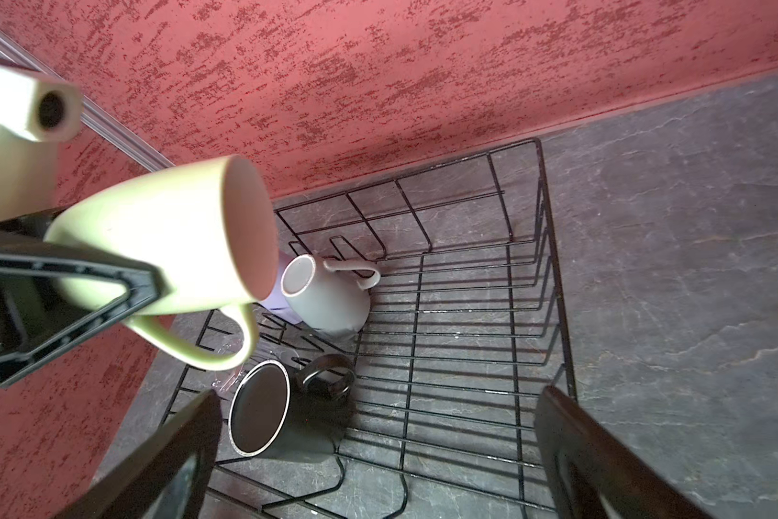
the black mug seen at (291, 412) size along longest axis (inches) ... 5.1
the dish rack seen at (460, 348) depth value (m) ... 0.369
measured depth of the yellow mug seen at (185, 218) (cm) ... 15.6
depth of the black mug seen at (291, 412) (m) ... 0.297
